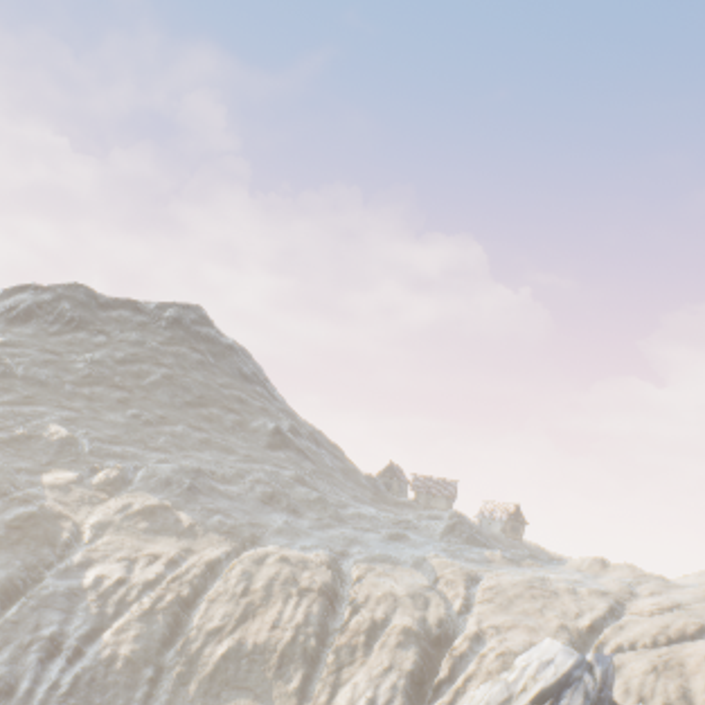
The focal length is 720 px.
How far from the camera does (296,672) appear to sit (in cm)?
4701

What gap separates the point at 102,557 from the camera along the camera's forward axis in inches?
2186

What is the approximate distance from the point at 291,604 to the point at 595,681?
2411 cm

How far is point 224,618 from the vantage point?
50.7 meters

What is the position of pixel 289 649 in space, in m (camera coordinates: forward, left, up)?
(48.59, 4.45, -18.17)

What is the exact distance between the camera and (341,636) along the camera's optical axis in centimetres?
5054

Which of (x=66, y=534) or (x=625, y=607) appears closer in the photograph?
(x=66, y=534)

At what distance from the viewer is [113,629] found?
46779 mm

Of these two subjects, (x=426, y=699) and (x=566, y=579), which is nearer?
(x=426, y=699)

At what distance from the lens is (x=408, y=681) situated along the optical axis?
153 feet

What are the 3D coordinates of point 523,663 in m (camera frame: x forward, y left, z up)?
(38.22, -7.71, -14.31)

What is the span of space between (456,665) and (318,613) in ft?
31.7

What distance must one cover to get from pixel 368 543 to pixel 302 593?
2035 cm

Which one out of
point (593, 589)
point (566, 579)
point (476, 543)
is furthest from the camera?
point (476, 543)

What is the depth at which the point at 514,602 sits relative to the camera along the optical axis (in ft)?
195

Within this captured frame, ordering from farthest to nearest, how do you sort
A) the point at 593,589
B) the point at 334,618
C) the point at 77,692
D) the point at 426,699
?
the point at 593,589 > the point at 334,618 > the point at 426,699 > the point at 77,692

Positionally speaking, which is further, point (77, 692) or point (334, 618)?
point (334, 618)

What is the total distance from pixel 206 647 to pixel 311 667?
666 cm

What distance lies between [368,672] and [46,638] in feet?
63.3

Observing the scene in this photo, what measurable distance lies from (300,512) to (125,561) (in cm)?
2719

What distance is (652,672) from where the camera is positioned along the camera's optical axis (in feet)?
151

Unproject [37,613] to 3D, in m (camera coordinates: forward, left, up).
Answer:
(46.24, 20.09, -16.01)

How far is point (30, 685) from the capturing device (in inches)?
1602
